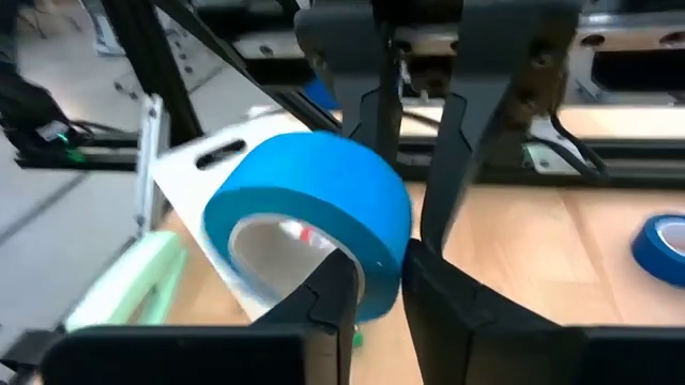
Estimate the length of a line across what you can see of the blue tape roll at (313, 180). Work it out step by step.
Physical size ≈ 5.4 cm
Edge pixels: (210, 201), (407, 240)
Size in pixels = √((407 - 210)² + (240 - 201)²) = 201 px
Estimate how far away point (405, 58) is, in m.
0.134
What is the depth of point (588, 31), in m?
0.106
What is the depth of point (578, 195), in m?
0.348
